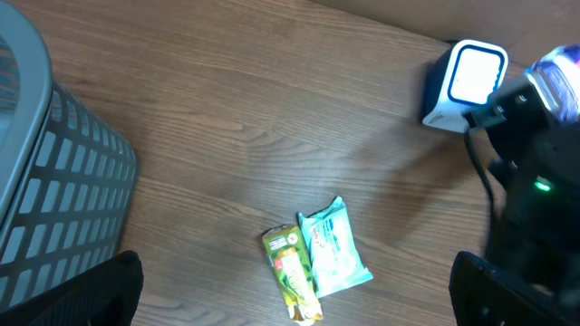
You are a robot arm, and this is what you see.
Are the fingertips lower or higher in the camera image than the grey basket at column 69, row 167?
The fingertips are lower in the camera image.

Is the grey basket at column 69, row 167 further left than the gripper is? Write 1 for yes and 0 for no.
1

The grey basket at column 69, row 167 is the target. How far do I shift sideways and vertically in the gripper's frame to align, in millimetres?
To center the grey basket at column 69, row 167 on the tool axis, the gripper moves 193 millimetres to the left and 42 millimetres down.

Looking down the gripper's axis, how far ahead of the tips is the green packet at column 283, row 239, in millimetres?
About 255 millimetres along the axis.

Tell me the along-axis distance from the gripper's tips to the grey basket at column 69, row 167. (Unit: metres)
About 0.155 metres, forward only.

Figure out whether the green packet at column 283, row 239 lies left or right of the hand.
Hmm, left.

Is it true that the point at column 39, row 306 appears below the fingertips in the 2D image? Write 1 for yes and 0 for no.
1.

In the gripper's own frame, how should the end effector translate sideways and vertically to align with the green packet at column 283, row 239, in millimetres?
It's 12 millimetres to the left and 206 millimetres down in the gripper's frame.

